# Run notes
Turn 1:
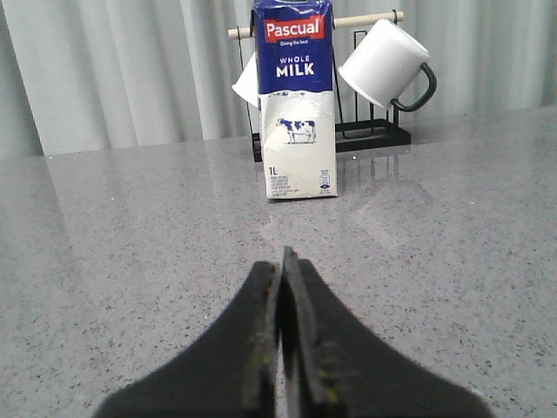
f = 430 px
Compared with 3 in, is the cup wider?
yes
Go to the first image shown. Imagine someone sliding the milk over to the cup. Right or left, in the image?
right
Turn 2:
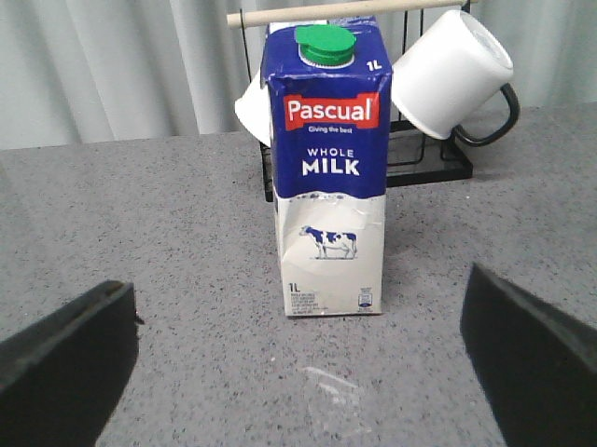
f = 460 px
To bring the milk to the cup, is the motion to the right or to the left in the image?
right
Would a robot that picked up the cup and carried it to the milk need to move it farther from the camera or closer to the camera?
closer
